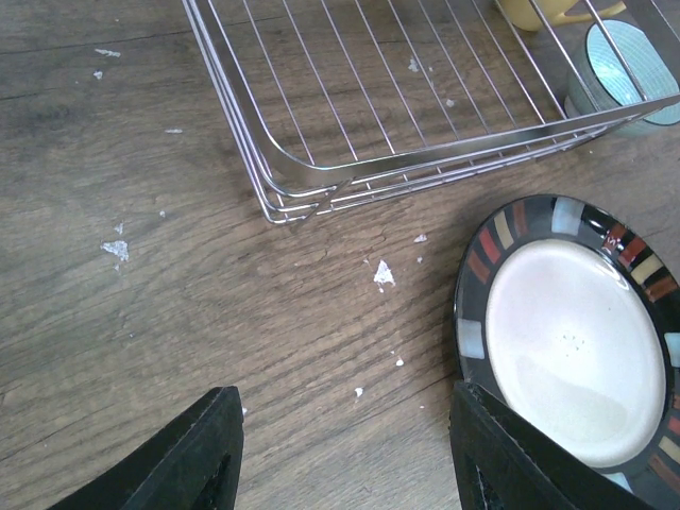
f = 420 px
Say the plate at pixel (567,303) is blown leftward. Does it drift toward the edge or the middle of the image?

the middle

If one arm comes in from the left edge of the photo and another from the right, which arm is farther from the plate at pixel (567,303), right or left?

left

